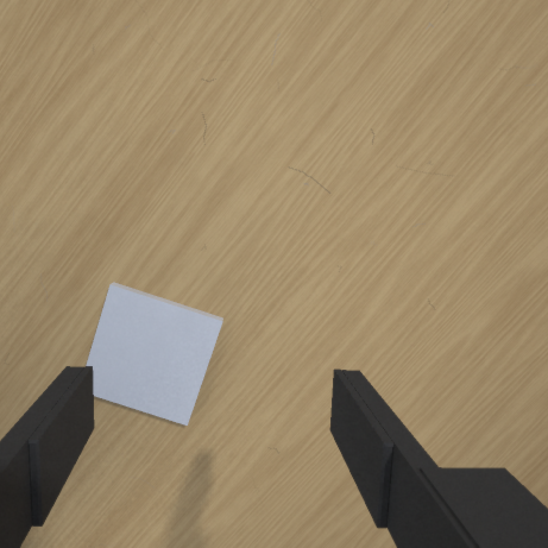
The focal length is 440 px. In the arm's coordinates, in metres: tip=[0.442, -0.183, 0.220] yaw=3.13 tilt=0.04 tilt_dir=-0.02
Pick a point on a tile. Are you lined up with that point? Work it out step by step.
Tile: at (151, 352)
Where the gripper would land: (225, 292)
Gap right in the picture ≈ -0.043 m
Gap up in the picture ≈ -0.035 m
Picture right, in the arm's axes = (cos(yaw), sin(yaw)) = (cos(3.13), sin(3.13)) = (-1.000, 0.012)
Picture up, in the arm's axes = (-sin(yaw), cos(yaw)) = (-0.012, -1.000)
Move = gap right × picture right + gap up × picture up = -0.043 × (-1.000, 0.012) + (-0.035) × (-0.012, -1.000) = (0.043, 0.034) m
Goal = tip + move = (0.442, -0.183) + (0.043, 0.034) = (0.485, -0.149) m
Distance to move = √(0.043² + 0.034²) = 0.055 m
Lined up (within 0.02 m)? 0.055 ≥ 0.02, so no
